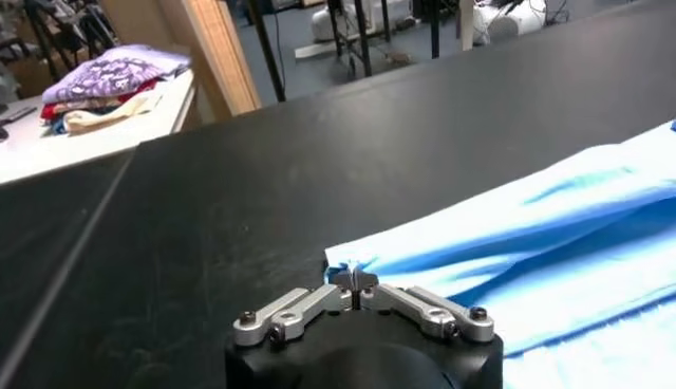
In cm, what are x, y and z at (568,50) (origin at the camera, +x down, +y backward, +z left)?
(-22.1, -52.1, -34.9)

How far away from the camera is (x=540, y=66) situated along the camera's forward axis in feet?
1.64

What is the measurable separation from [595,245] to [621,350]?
72 millimetres

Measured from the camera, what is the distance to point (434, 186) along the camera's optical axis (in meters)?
0.34

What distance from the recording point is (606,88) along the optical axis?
0.42 meters

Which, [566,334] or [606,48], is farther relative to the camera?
[606,48]

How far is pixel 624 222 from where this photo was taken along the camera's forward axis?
0.26m

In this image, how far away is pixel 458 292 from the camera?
25.4cm

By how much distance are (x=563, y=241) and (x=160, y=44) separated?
1445 millimetres

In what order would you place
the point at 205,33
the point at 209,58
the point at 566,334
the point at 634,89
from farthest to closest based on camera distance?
the point at 205,33 → the point at 209,58 → the point at 634,89 → the point at 566,334

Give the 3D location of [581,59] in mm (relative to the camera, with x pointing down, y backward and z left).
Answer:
(-194, -490, -346)

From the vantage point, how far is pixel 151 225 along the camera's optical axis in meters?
0.39

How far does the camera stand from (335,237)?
1.046ft

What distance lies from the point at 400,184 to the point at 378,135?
10.5 cm

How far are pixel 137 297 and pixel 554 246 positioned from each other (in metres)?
0.34

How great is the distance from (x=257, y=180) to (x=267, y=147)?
72 millimetres

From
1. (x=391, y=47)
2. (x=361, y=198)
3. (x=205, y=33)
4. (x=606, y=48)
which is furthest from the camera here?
(x=391, y=47)

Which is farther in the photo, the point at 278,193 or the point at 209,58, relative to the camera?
the point at 209,58

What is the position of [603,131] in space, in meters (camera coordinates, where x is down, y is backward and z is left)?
(-0.067, -0.359, -0.277)

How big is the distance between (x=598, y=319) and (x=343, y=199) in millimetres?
227

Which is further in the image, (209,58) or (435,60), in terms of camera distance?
(209,58)

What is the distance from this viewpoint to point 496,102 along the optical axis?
447 mm

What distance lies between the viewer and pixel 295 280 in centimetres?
29.0
